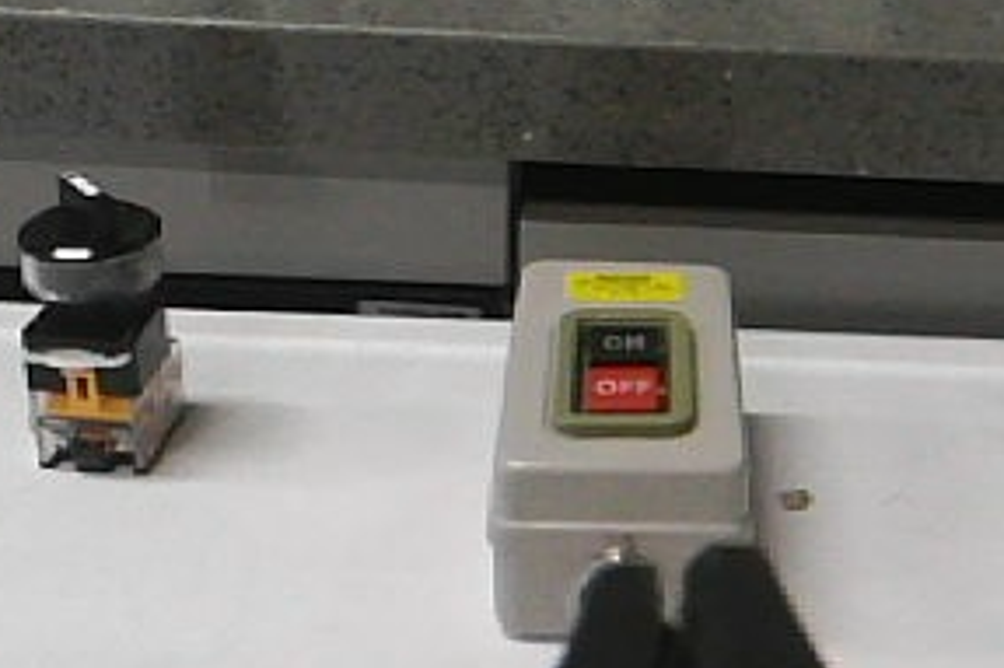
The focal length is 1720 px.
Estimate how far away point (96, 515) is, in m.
0.437
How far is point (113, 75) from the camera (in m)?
0.502
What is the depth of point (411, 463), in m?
0.466
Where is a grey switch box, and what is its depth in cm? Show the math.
Location: (624, 414)
Opposite edges: (498, 451), (743, 451)
Apparent span = 743 - 498 = 245 px
True span ~ 5.5 cm
Distance from the camera = focal length * true span / apparent span = 1720 * 5.5 / 245 = 38.6 cm
